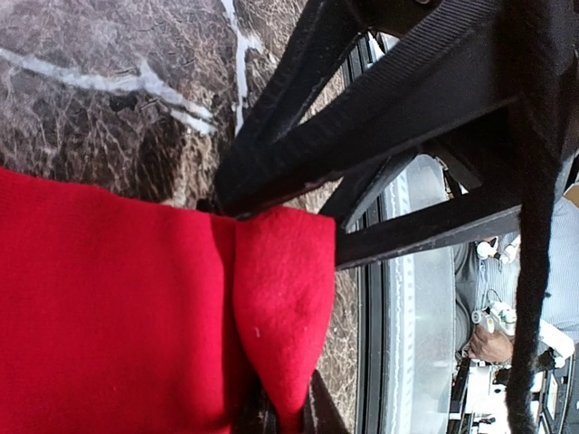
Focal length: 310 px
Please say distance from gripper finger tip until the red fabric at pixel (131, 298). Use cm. 5.7
